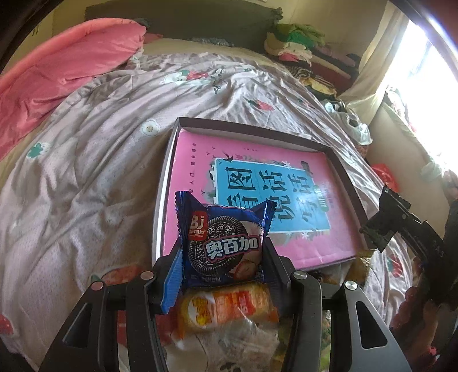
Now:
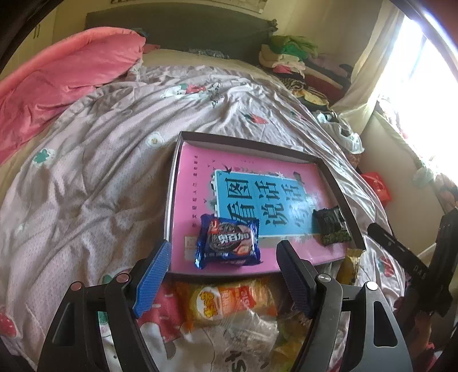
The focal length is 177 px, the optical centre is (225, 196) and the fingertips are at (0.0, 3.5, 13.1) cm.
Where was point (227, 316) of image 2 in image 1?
[222, 325]
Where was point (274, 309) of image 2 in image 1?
[275, 316]
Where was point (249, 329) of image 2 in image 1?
[245, 340]
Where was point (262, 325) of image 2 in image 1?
[261, 336]
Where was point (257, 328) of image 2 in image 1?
[255, 339]
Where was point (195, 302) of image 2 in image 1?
[187, 309]
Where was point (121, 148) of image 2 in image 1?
[114, 137]
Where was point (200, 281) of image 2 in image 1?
[194, 284]
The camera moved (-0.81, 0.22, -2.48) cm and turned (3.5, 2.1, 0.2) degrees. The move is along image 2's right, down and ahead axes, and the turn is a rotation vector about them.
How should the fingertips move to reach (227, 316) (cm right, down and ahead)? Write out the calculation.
Same point in image 1: (222, 325)
Lens distortion: too large to triangulate
Depth by eye ≈ 13.7 cm
Right of the camera ≈ 0.2 cm
Down from the camera ≈ 11.2 cm
Offset = (right, down, depth) - fingertips = (0.2, 11.2, 13.7) - (0.0, 3.5, 13.1) = (0.2, 7.7, 0.6) cm
Between the fingers? no
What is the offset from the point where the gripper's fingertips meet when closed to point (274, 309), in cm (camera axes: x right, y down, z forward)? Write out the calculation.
Same point in image 1: (275, 316)
Lens distortion: too large to triangulate
Depth by eye ≈ 15.8 cm
Right of the camera ≈ 5.3 cm
Down from the camera ≈ 12.3 cm
Offset = (right, down, depth) - fingertips = (5.3, 12.3, 15.8) - (0.0, 3.5, 13.1) = (5.3, 8.8, 2.7) cm
Between the fingers? no
